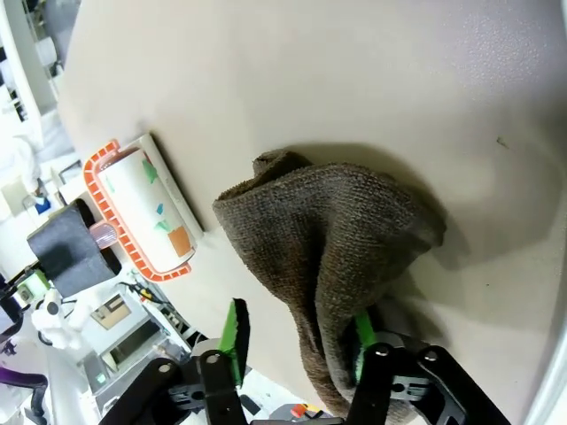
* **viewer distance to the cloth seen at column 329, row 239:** 4 inches
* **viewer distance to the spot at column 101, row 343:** 202 inches
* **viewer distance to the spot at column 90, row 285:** 11 inches
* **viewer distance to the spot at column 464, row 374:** 3 inches
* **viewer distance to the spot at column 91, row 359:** 198 inches
